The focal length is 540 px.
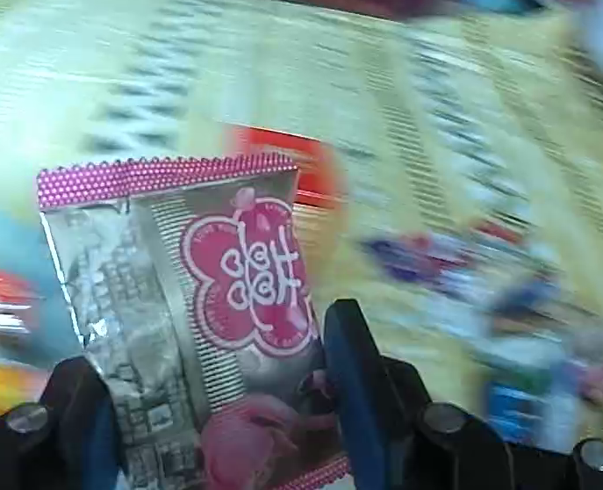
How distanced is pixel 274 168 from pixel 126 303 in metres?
0.043

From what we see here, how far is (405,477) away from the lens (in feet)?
0.250

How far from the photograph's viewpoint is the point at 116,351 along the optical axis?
0.313 feet

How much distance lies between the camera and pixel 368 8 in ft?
5.129

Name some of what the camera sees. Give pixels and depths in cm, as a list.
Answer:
- flat foil snack packet (202, 331): 10.4 cm
- yellow bedspread (149, 85): 69.9 cm

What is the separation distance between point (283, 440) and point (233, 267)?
0.126 feet

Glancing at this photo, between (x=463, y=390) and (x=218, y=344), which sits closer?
(x=218, y=344)

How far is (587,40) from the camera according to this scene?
114.3 centimetres

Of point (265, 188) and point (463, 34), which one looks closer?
point (265, 188)

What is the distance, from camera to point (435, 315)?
0.526m

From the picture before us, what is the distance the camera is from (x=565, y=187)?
0.821 metres

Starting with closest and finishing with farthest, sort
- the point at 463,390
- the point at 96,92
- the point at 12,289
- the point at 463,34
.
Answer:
the point at 12,289, the point at 463,390, the point at 96,92, the point at 463,34

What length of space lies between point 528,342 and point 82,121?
21.39 inches

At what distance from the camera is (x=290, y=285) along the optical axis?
4.54 inches

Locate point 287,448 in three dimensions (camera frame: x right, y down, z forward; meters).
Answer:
(-0.002, 0.043, 0.110)

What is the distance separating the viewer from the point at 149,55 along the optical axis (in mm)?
772

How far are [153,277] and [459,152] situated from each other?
781 millimetres

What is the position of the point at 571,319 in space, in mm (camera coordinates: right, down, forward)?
(293, 85, 528)
